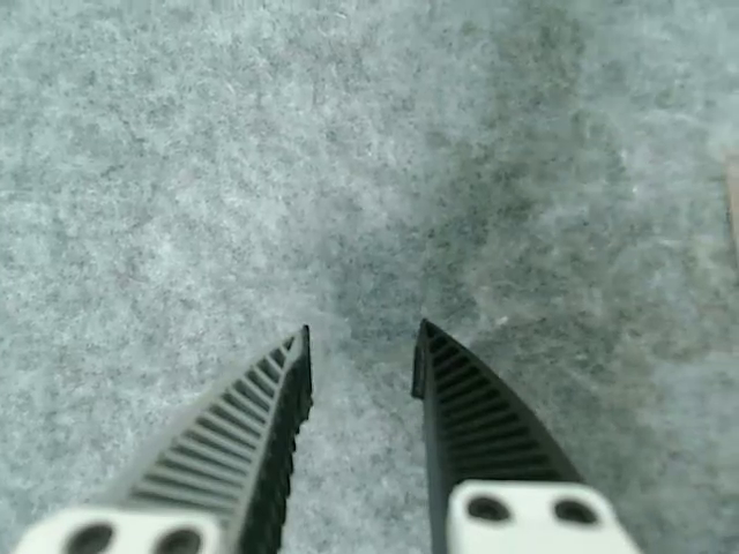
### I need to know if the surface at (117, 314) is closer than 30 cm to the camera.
Yes

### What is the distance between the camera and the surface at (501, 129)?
13.7 cm

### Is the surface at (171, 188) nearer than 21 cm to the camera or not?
Yes

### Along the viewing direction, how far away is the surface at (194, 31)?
14.1 cm

